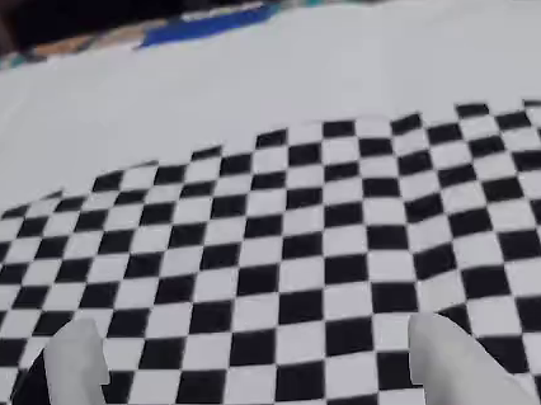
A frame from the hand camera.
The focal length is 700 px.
Work out how far pixel x=441, y=57 is from the camera's viewpoint. Answer in cm. A rough figure will do. Tell me briefly.
Answer:
Roughly 47cm.
Work out how far pixel x=485, y=117 is from the camera's viewpoint. Answer in cm. A rough figure will do. Tell me briefly.
Answer:
Roughly 40cm.
Work out how far pixel x=222, y=288 is from the camera's viewpoint. Answer in cm. A rough figure will do. Tell me briefly.
Answer:
Roughly 32cm.
